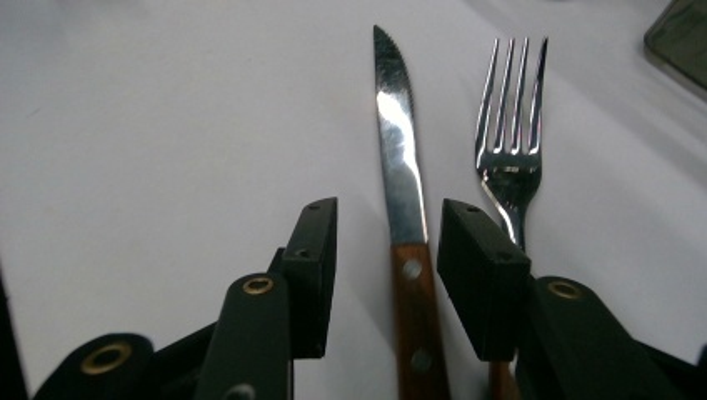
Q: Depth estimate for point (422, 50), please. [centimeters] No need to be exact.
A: About 16 cm.
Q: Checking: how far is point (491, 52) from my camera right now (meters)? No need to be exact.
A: It's roughly 0.16 m from the lens.
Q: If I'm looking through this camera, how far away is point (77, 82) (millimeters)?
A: It's about 180 mm away.
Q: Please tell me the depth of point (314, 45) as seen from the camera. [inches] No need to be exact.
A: It's about 7 in away.
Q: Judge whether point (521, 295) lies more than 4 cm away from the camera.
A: yes
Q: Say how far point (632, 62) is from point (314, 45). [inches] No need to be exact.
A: I'd say 5 in.
